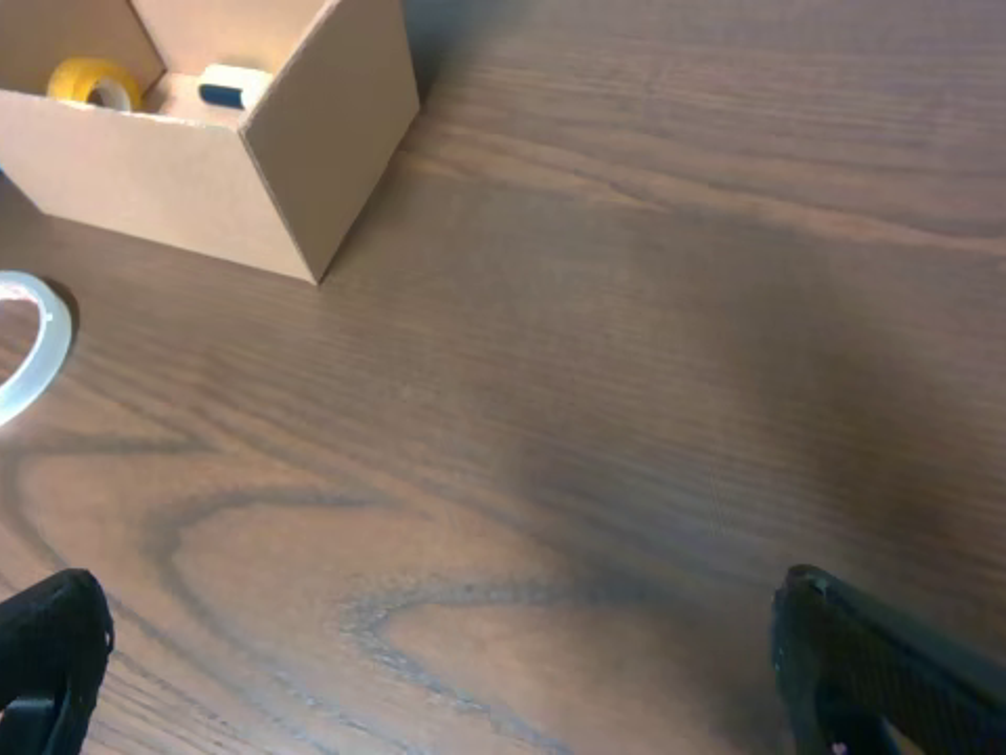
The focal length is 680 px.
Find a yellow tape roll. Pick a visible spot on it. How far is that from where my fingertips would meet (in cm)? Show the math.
Where the fingertips would meet: at (432, 624), depth ≈ 9.5 cm
Yellow tape roll: at (84, 76), depth ≈ 37.8 cm
Ahead = object depth − fingertip depth = 37.8 − 9.5 = 28.3 cm
Right of the fingertips ≈ -19.5 cm
Down from the fingertips ≈ -20.2 cm
Straight-line distance = √(ahead² + right² + down²) = √(28.3² + (-19.5)² + (-20.2)²) = 39.9 cm
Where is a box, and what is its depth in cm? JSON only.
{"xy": [237, 185], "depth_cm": 28.9}
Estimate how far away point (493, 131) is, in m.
0.377
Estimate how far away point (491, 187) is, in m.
0.356
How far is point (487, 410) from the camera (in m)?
0.294
